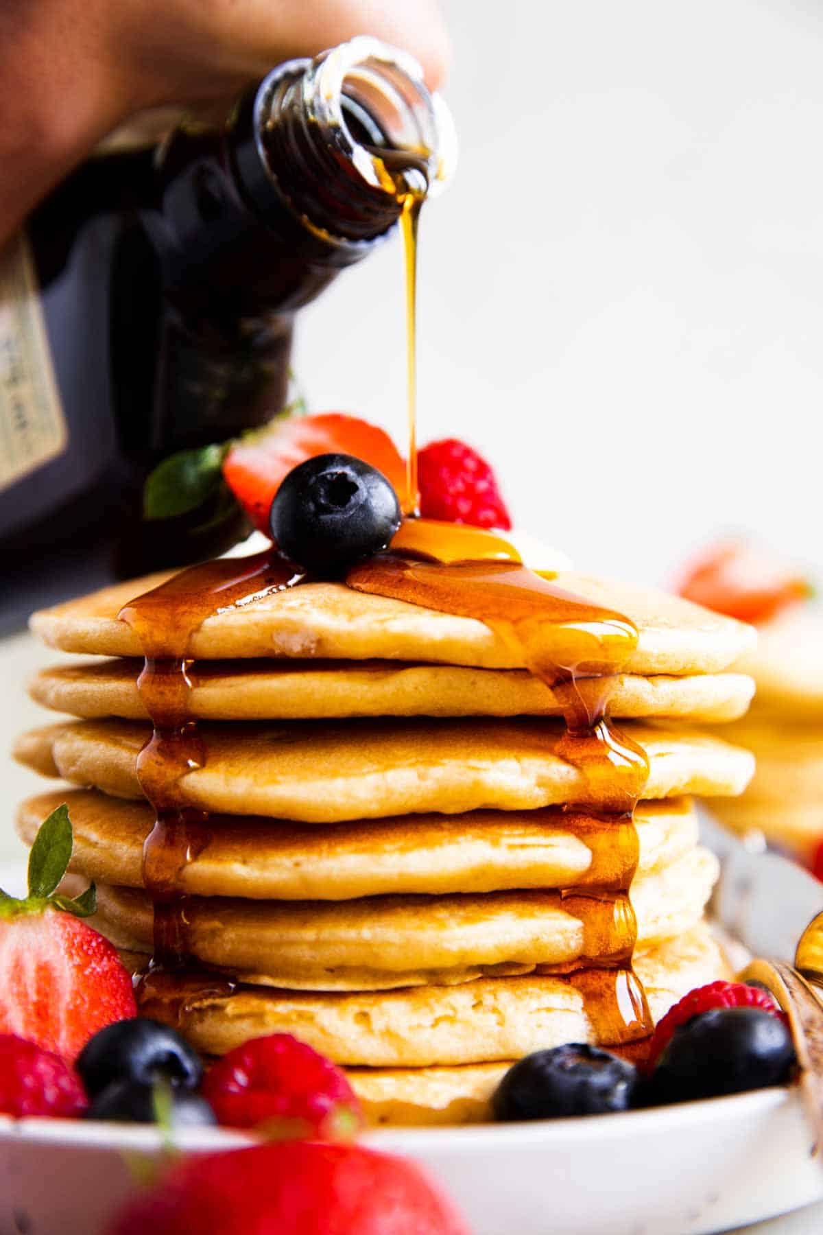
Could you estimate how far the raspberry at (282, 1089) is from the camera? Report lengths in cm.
20.5

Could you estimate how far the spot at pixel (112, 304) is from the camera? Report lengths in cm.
32.5

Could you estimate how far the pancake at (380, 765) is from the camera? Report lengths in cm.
23.4

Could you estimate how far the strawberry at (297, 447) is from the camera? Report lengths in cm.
28.8

